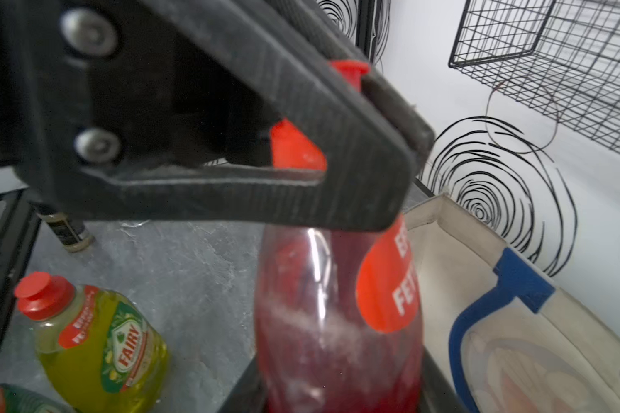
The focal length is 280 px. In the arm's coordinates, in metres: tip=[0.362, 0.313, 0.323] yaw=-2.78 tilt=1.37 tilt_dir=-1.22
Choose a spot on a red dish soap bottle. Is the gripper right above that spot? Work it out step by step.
Red dish soap bottle: at (338, 321)
Spot straight below the gripper: (341, 339)
Gap right in the picture ≈ -0.003 m
Gap up in the picture ≈ -0.015 m (measured in the arm's xy plane; from this camera angle, the point appears above the landing spot)
Picture right, in the arm's axes = (cos(yaw), sin(yaw)) = (cos(-2.78), sin(-2.78)) = (-0.935, -0.354)
Picture up, in the arm's axes = (-sin(yaw), cos(yaw)) = (0.354, -0.935)
Move = gap right × picture right + gap up × picture up = -0.003 × (-0.935, -0.354) + (-0.015) × (0.354, -0.935) = (-0.003, 0.015) m
Goal = tip + move = (0.362, 0.313) + (-0.003, 0.015) = (0.359, 0.328) m
Distance to move = √((-0.003)² + 0.015²) = 0.015 m
Lined up (within 0.02 m)? 0.015 < 0.02, so yes
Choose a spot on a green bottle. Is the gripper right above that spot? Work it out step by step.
Green bottle: at (17, 411)
Spot straight below the gripper: (341, 339)
Gap right in the picture ≈ -0.241 m
Gap up in the picture ≈ 0.021 m (measured in the arm's xy plane; from this camera angle, the point appears below the landing spot)
Picture right, in the arm's axes = (cos(yaw), sin(yaw)) = (cos(-2.78), sin(-2.78)) = (-0.935, -0.354)
Picture up, in the arm's axes = (-sin(yaw), cos(yaw)) = (0.354, -0.935)
Move = gap right × picture right + gap up × picture up = -0.241 × (-0.935, -0.354) + 0.021 × (0.354, -0.935) = (0.233, 0.066) m
Goal = tip + move = (0.362, 0.313) + (0.233, 0.066) = (0.595, 0.379) m
Distance to move = √(0.233² + 0.066²) = 0.242 m
Lined up (within 0.02 m)? 0.242 ≥ 0.02, so no
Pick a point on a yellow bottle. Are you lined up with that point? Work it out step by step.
Yellow bottle: at (100, 350)
Spot straight below the gripper: (341, 339)
Gap right in the picture ≈ -0.210 m
Gap up in the picture ≈ 0.066 m (measured in the arm's xy plane; from this camera angle, the point appears below the landing spot)
Picture right, in the arm's axes = (cos(yaw), sin(yaw)) = (cos(-2.78), sin(-2.78)) = (-0.935, -0.354)
Picture up, in the arm's axes = (-sin(yaw), cos(yaw)) = (0.354, -0.935)
Move = gap right × picture right + gap up × picture up = -0.210 × (-0.935, -0.354) + 0.066 × (0.354, -0.935) = (0.220, 0.013) m
Goal = tip + move = (0.362, 0.313) + (0.220, 0.013) = (0.582, 0.326) m
Distance to move = √(0.220² + 0.013²) = 0.220 m
Lined up (within 0.02 m)? 0.220 ≥ 0.02, so no
